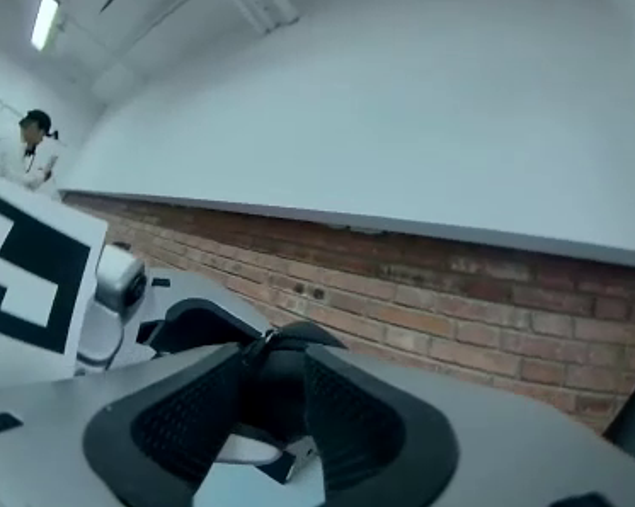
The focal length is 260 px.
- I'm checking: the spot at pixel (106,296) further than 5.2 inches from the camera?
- no
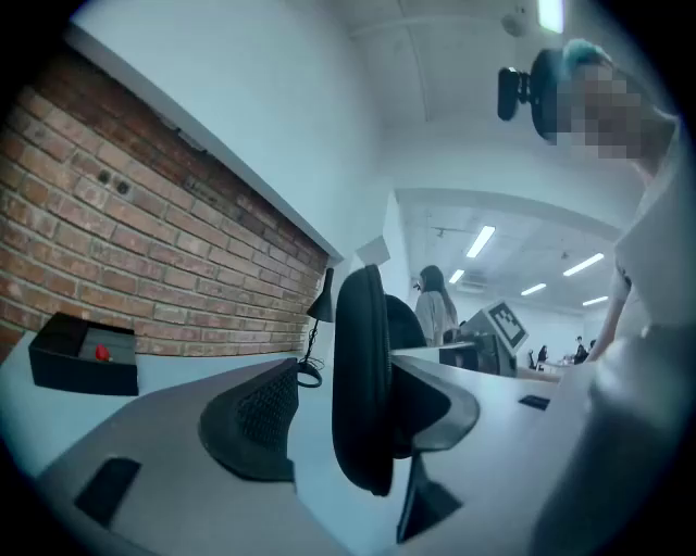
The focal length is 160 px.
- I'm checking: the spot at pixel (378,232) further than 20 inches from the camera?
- yes
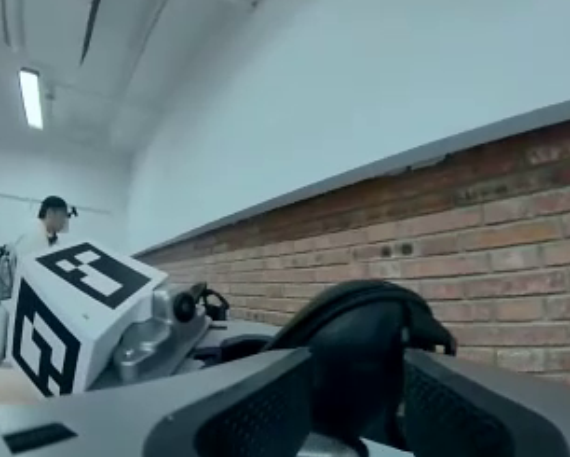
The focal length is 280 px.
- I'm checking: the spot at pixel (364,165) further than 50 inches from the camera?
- no
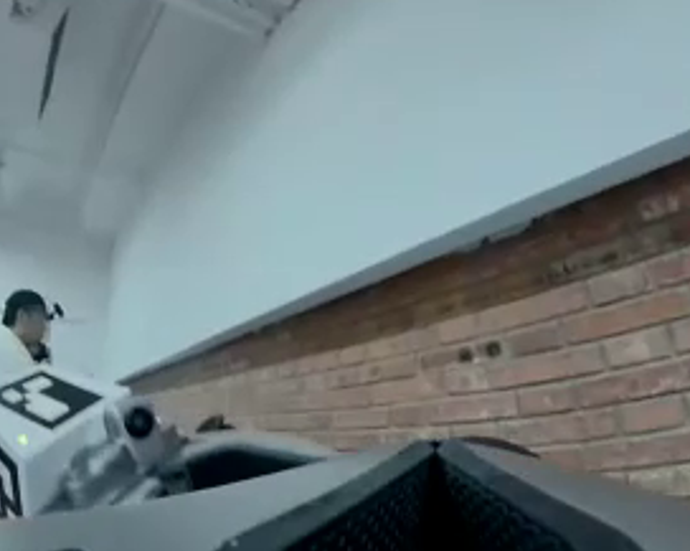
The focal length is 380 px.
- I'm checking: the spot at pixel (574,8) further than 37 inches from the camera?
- no
